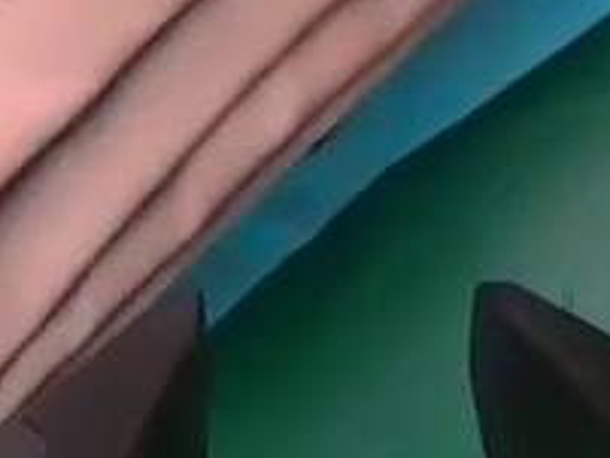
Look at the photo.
- real distance the point at [286, 368] to the point at [22, 7] (centimetres): 11
- the point at [356, 213] ↔ the point at [28, 359] distance (centimetres): 10
- the point at [292, 301] ↔ the point at [141, 1] distance (centimetres): 11
- distant one of the point at [141, 1], the point at [286, 368]: point at [286, 368]
- the point at [292, 301] distance from lens (centimetres): 22
- nearer to lens (the point at [22, 7] / the point at [356, 213]): point at [22, 7]
- the point at [414, 326]-the point at [28, 359] closer to camera: point at [28, 359]
